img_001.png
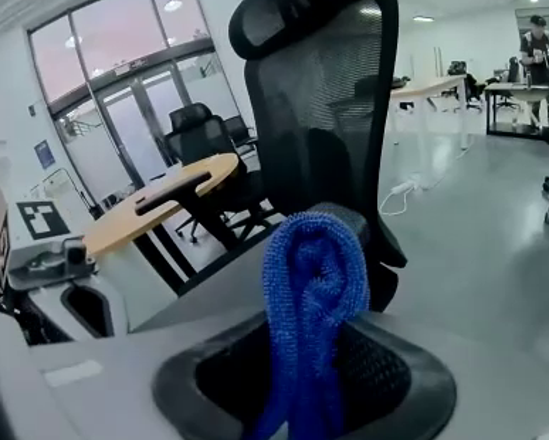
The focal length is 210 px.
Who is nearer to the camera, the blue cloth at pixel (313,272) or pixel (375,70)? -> That would be the blue cloth at pixel (313,272).
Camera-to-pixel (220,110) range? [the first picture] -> Somewhere near 4.16 m.
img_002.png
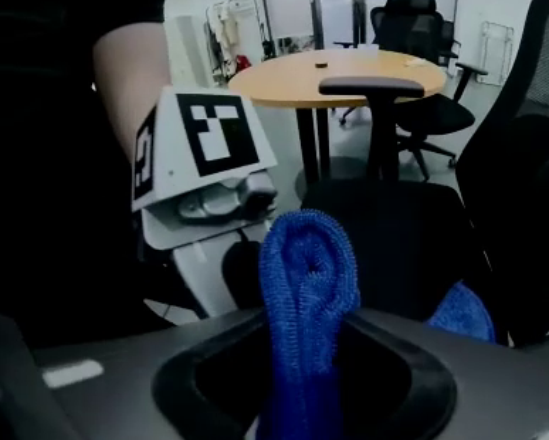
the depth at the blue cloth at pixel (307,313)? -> 0.09 m from the camera.
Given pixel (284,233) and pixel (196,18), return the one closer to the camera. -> Pixel (284,233) sits closer.
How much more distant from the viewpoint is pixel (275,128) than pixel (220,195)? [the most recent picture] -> That's about 1.95 m.
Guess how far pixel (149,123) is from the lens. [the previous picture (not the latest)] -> It's 3.70 m away.
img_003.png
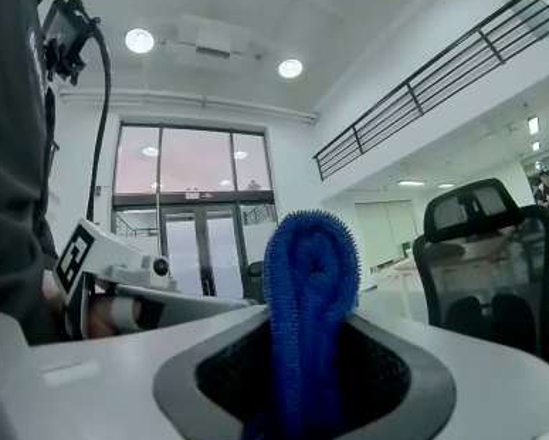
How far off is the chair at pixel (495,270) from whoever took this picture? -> That's 0.47 m.
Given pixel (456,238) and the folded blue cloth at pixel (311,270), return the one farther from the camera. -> The farther one is pixel (456,238).
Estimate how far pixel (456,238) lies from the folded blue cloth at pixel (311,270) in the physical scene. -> Somewhere around 0.83 m.
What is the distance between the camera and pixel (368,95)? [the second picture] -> 0.41 m, roughly.
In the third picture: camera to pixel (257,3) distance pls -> It's 2.64 m away.
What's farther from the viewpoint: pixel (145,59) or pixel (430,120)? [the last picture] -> Looks like pixel (145,59).
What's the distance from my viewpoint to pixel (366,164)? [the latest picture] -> Pixel (366,164) sits about 3.97 m away.
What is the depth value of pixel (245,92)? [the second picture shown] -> About 0.69 m.
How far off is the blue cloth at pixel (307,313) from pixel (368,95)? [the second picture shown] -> roughly 0.50 m
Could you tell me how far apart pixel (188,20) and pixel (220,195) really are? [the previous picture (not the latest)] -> I'd say 5.01 m.
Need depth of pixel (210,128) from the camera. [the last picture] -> Roughly 4.87 m.
